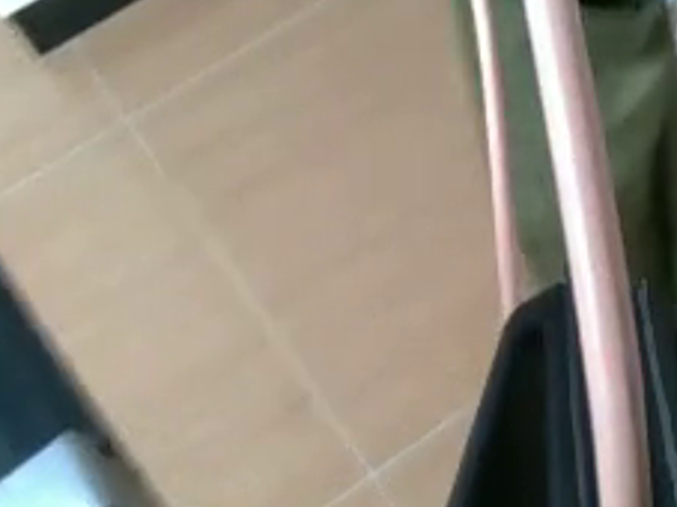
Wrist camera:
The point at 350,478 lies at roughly 1.19 m from the camera.
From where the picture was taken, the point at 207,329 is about 1.40 m away.
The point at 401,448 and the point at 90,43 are 0.97 m apart.
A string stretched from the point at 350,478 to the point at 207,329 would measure 0.32 m.
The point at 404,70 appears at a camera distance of 1.52 m.
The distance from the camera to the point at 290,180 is 1.49 m.
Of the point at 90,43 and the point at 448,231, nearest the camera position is the point at 448,231.
